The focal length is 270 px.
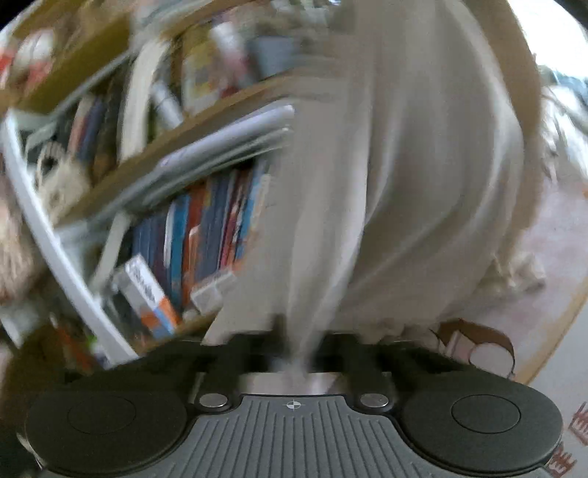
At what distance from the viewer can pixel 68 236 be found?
0.386 metres

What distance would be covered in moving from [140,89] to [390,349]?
1.532ft

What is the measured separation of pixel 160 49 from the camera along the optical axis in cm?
35.4

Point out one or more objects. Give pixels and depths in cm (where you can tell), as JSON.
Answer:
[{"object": "bookshelf", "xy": [206, 228], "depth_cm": 47.0}, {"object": "pink cartoon mat", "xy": [522, 294]}, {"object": "cream garment", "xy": [423, 191]}]

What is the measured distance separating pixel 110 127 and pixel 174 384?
511 millimetres

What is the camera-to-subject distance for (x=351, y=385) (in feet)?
0.213

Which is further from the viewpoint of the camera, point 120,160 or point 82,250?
point 82,250

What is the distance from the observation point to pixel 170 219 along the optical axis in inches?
18.10

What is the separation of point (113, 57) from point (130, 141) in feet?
1.015

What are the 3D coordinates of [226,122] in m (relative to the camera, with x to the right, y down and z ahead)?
(-0.102, -0.195, 0.372)

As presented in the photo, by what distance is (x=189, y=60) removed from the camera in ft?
1.250

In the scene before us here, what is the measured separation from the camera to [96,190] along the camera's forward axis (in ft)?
1.246

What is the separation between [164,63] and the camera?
1.220 feet

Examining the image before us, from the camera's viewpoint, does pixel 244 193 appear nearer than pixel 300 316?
No

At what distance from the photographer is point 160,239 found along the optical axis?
46.5 centimetres

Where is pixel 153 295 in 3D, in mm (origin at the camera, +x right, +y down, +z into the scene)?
(-236, 71, 416)

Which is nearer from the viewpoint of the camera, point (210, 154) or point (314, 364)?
point (314, 364)

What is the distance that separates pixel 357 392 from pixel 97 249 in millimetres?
607
